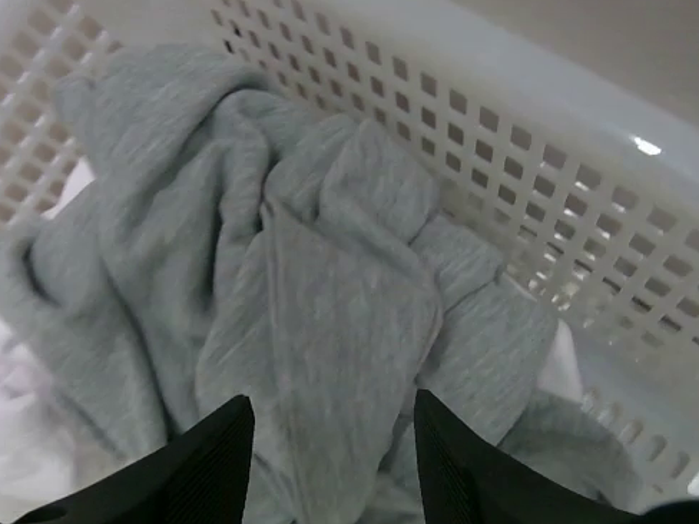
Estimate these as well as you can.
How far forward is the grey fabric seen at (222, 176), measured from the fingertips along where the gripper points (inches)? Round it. 3 in
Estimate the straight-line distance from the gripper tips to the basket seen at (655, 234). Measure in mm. 96 mm
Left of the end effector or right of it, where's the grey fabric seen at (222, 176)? left
